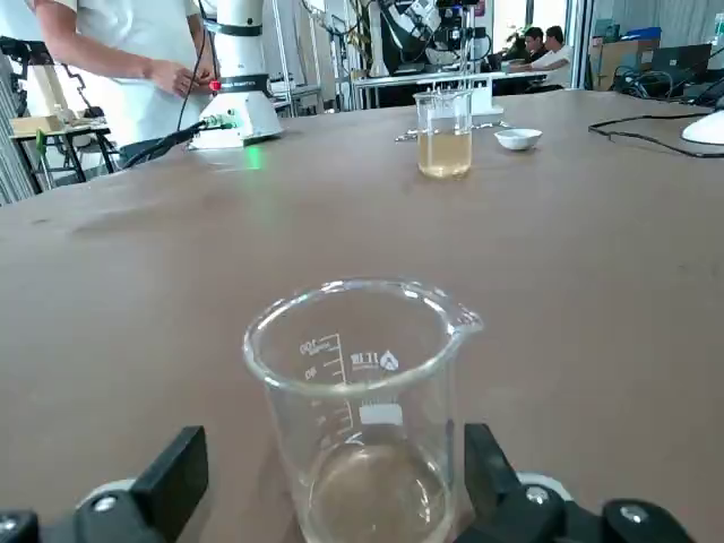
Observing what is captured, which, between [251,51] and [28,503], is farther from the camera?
[251,51]

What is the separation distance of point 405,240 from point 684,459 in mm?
252

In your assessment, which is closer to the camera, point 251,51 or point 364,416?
point 364,416

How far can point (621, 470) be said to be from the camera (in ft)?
0.498

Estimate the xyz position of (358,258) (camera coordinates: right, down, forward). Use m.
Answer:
(-0.004, -0.012, 0.347)

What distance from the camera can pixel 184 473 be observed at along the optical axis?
0.399 feet

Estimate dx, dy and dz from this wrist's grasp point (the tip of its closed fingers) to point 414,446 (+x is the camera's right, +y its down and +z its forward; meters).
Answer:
(0.028, 0.011, 0.009)

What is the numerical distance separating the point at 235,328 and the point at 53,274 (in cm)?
22.6

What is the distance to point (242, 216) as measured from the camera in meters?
0.487

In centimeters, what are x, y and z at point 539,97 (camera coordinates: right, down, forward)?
(57.1, -57.2, 141.6)

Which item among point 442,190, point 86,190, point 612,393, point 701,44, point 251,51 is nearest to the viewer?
point 612,393

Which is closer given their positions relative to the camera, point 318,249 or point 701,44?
point 318,249

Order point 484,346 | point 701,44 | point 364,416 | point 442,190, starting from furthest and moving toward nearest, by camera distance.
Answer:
point 701,44 → point 442,190 → point 484,346 → point 364,416

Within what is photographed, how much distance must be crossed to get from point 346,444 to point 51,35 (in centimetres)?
142.5

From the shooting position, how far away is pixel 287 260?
1.168ft

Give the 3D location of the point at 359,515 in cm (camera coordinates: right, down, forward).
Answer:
(-0.1, 8.0, 14.4)

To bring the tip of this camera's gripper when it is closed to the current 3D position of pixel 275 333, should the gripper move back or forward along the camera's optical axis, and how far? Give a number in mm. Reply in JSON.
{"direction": "back", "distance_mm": 22}

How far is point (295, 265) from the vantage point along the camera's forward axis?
0.347m

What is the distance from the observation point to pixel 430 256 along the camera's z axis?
33.8 centimetres

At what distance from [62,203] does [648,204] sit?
75.2 cm

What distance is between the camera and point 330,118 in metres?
1.502

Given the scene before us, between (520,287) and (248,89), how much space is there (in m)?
0.936

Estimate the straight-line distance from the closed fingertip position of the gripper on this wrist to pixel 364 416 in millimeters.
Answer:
10

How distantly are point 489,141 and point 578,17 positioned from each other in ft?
3.491

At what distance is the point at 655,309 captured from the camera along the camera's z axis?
0.789 ft

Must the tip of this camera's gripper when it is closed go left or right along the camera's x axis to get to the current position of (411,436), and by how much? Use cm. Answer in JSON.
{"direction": "right", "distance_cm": 2.7}

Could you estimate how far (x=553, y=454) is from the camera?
160 millimetres
